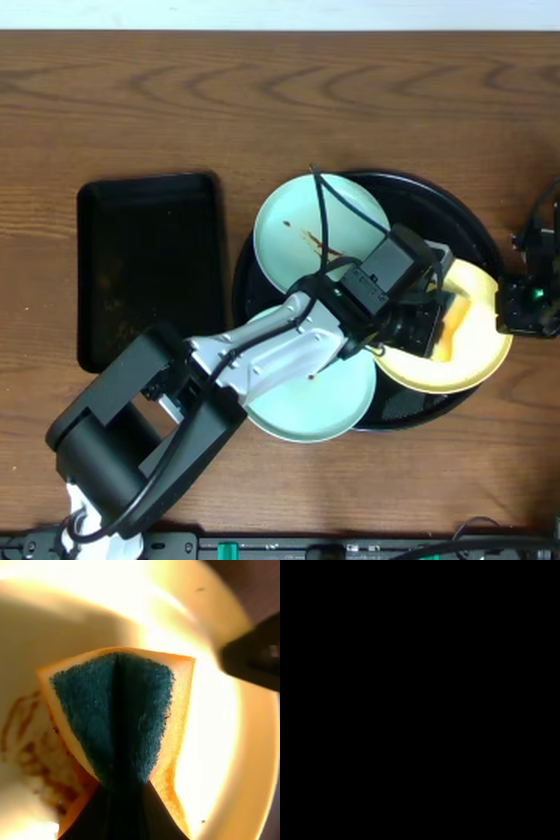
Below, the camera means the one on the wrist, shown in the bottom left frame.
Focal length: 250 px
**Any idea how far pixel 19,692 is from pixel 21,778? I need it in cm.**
3.7 centimetres

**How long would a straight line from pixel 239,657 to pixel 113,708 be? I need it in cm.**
8.2 centimetres

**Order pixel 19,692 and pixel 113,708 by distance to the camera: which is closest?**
pixel 113,708

